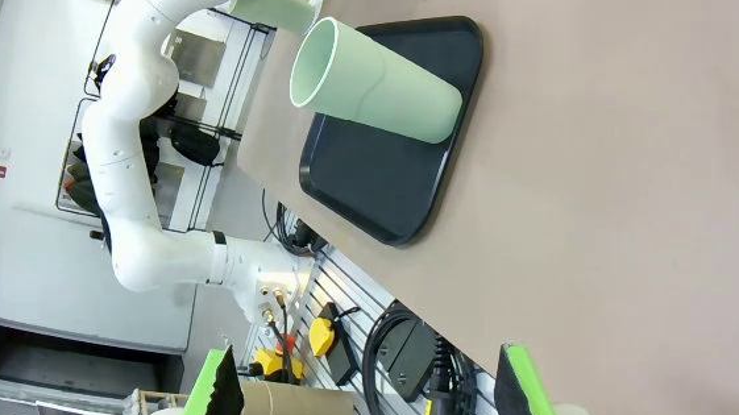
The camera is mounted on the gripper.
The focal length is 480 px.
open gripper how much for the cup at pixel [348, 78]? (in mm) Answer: 73 mm
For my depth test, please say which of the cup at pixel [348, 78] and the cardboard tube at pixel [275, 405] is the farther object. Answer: The cardboard tube
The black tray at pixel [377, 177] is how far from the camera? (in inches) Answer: 22.8 in
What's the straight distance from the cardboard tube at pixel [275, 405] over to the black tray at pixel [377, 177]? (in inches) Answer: 15.0 in
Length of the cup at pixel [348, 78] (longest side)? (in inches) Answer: 6.6 in
